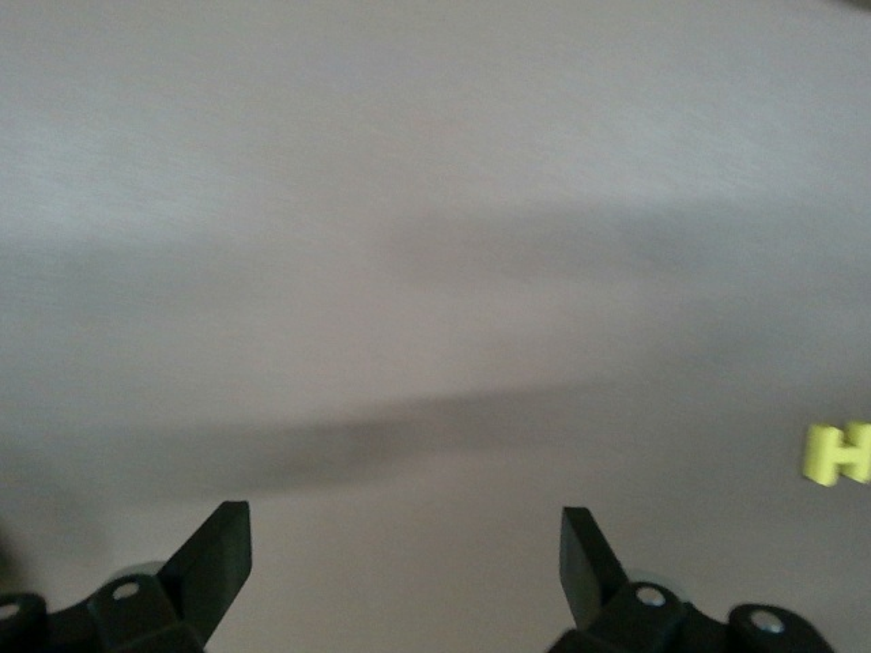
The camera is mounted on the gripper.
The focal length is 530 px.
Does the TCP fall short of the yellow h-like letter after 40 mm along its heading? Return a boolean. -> True
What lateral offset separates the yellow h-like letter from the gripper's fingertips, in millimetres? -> Right by 210 mm.
